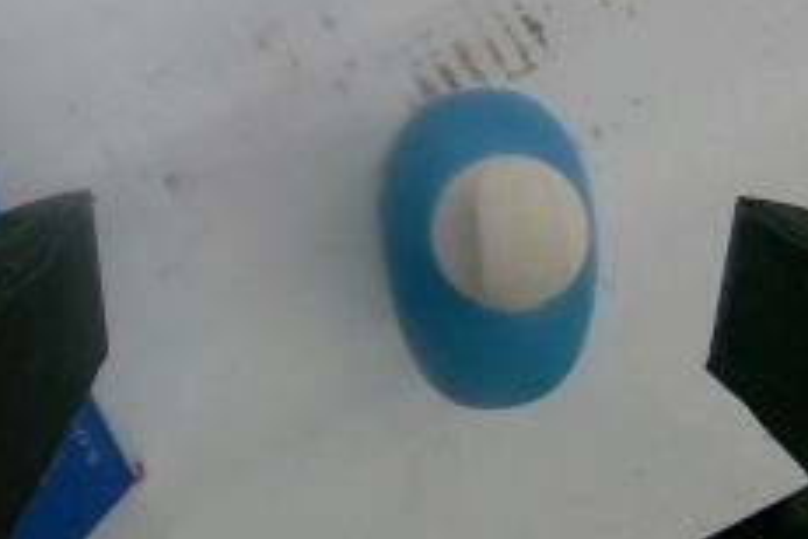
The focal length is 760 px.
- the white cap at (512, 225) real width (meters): 0.031
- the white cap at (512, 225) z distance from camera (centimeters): 15.0
